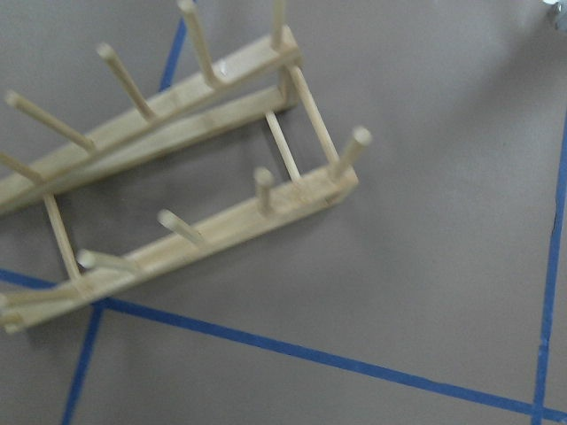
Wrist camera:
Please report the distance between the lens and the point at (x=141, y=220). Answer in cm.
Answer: 37.7 cm
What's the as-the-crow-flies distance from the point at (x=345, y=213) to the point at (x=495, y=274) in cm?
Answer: 14.9 cm
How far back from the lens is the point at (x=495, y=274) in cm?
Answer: 38.0 cm
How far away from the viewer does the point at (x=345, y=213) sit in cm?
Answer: 38.4 cm
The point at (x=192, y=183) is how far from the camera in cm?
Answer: 38.4 cm
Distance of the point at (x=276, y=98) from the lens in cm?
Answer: 38.1 cm
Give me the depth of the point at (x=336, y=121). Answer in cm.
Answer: 39.8 cm
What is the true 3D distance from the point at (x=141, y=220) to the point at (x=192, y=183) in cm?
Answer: 5.8 cm
